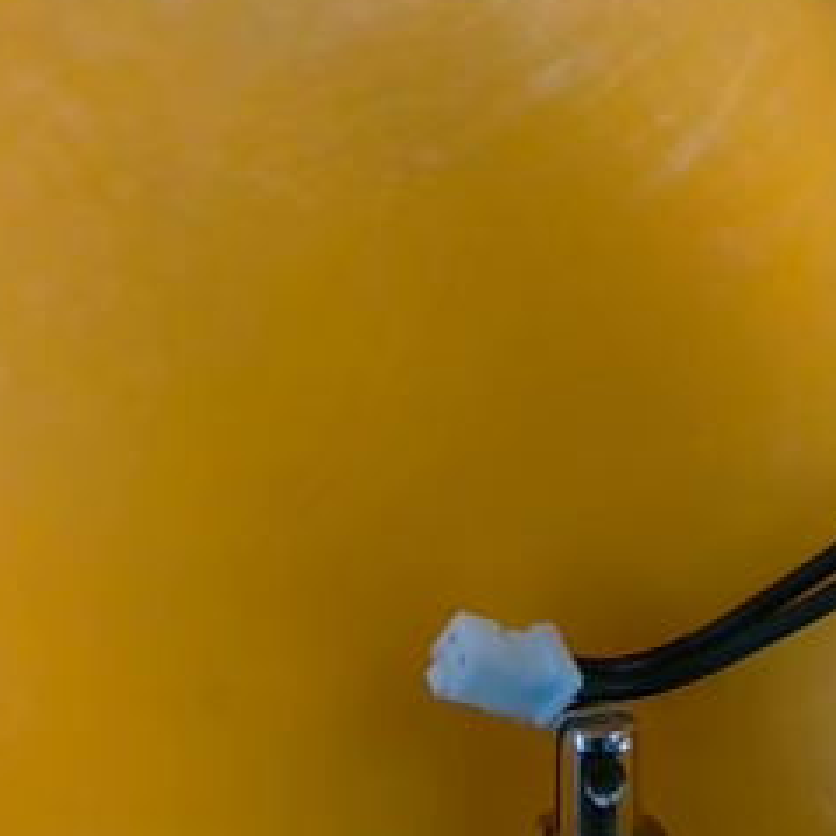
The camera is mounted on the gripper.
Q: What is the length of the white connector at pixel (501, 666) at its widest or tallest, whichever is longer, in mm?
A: 11 mm
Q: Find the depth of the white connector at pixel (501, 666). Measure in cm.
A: 9.6 cm
